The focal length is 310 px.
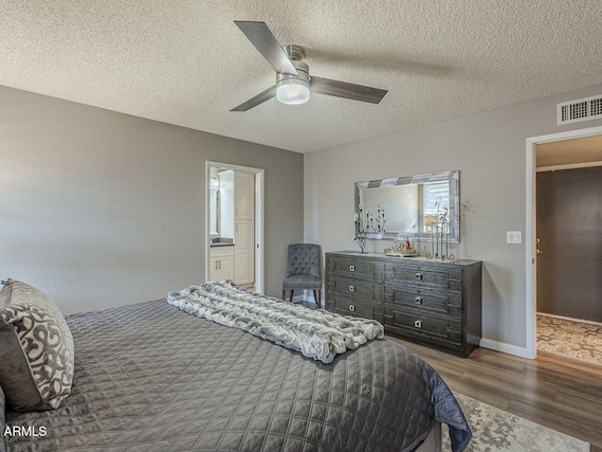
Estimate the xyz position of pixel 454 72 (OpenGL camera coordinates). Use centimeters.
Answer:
(121, 121, -245)

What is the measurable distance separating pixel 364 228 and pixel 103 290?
3234 mm

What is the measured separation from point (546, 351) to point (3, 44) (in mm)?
5242

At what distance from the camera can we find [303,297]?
204 inches

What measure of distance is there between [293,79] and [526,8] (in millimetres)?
1378

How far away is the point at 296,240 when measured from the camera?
17.1 feet

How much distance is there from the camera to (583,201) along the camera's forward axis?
13.7 feet

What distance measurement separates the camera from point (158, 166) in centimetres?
376

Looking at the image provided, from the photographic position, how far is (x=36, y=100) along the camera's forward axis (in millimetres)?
3012

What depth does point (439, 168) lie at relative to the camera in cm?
368

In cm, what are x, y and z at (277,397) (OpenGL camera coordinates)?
(-8, -61, -113)

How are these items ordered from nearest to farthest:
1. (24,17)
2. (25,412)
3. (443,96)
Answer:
(25,412), (24,17), (443,96)

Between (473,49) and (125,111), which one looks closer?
(473,49)

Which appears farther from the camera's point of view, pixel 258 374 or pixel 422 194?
pixel 422 194

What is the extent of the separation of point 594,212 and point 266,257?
14.8 ft

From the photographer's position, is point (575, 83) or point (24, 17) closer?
point (24, 17)

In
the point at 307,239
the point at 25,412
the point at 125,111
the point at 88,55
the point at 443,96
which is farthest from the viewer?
the point at 307,239

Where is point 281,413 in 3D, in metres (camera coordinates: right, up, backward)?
(-0.06, -0.63, -1.06)

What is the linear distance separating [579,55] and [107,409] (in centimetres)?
338

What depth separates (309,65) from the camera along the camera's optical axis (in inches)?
94.6

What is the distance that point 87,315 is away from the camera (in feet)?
7.04

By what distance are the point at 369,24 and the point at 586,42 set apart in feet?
4.81

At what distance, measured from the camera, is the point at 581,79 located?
2.54m
